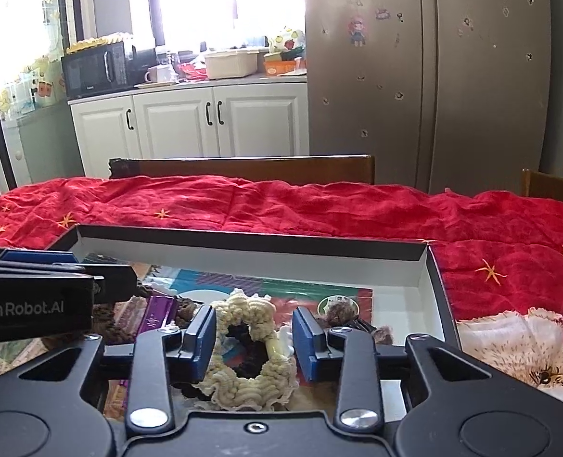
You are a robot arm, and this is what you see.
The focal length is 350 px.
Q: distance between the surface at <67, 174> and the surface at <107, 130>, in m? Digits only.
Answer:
0.479
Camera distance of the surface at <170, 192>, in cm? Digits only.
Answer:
44.2
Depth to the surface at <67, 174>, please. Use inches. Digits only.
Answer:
76.6
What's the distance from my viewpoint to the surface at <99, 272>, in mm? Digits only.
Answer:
147
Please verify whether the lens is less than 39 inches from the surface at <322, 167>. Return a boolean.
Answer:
true
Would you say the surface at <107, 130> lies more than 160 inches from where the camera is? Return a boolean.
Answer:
false
